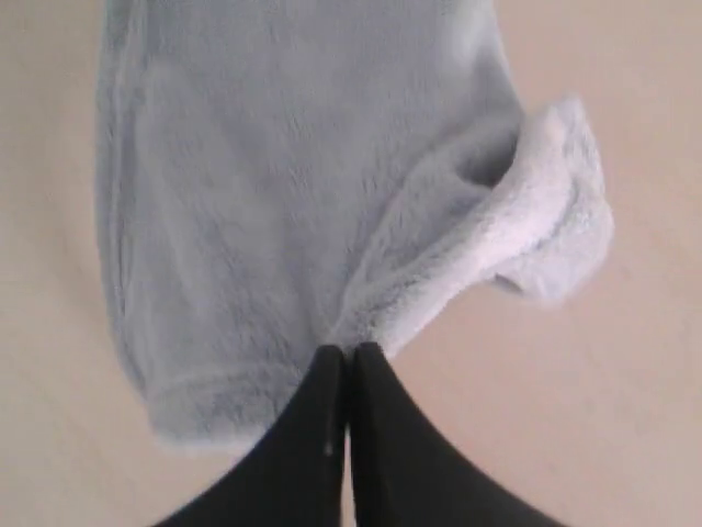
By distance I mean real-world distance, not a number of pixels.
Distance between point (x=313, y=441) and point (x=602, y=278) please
23.9 centimeters
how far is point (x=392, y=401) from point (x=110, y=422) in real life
22.9 centimeters
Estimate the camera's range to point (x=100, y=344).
27.6 centimeters
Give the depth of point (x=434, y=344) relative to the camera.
27.3 centimeters
